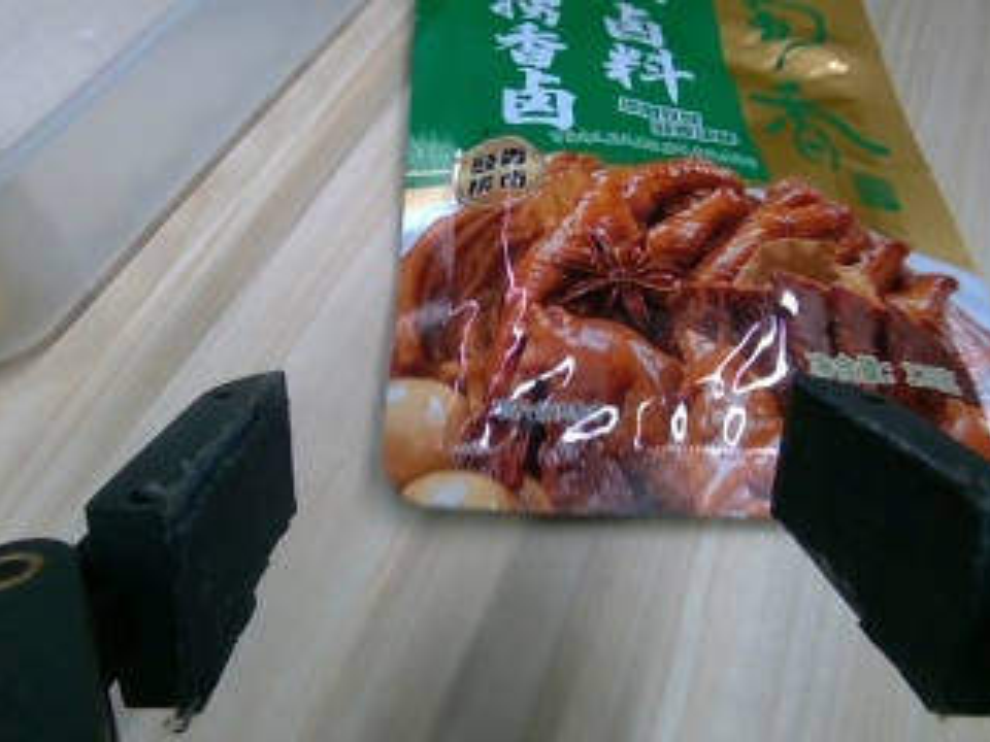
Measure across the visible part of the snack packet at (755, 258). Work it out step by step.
Actual span ~ 15.9 cm
Edge pixels: (400, 258), (966, 258)
Span in the image = 966 - 400 = 566 px
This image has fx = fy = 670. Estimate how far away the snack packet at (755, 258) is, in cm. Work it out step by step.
Depth = focal length * actual span / span in the image = 670 * 15.9 / 566 = 18.8 cm
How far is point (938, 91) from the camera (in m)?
0.238
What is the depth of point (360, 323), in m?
0.169
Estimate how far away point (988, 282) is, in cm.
19.7
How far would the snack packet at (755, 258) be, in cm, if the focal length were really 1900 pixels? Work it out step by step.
Depth = focal length * actual span / span in the image = 1900 * 15.9 / 566 = 53.4 cm
